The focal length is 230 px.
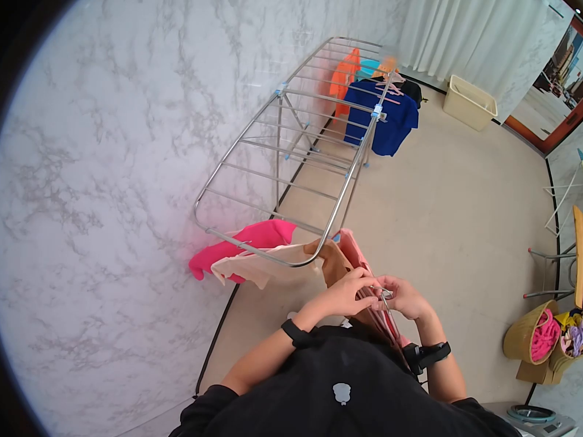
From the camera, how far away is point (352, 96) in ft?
3.621

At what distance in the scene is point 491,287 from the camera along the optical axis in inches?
49.69

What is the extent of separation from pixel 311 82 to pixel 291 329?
1407mm

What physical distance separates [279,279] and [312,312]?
976mm

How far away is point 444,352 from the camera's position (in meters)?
0.300

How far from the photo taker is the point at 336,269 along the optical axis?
0.659m

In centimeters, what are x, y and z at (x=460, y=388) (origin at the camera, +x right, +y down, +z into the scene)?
(30.5, 32.2, 24.1)

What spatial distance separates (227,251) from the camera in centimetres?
74.8

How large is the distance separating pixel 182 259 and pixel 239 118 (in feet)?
2.000

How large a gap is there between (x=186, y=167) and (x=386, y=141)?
4.110 ft

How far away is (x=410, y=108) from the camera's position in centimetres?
106.1

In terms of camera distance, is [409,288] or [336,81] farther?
[336,81]

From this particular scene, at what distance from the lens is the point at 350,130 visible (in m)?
1.425

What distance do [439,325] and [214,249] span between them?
700 mm

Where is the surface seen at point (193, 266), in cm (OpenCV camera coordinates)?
(-39.1, 17.8, 81.4)

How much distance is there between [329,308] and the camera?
392 millimetres

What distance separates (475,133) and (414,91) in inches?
56.24

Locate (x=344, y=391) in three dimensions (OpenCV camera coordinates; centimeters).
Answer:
(5.8, 21.8, 21.8)

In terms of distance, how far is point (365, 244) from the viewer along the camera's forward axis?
5.104 ft
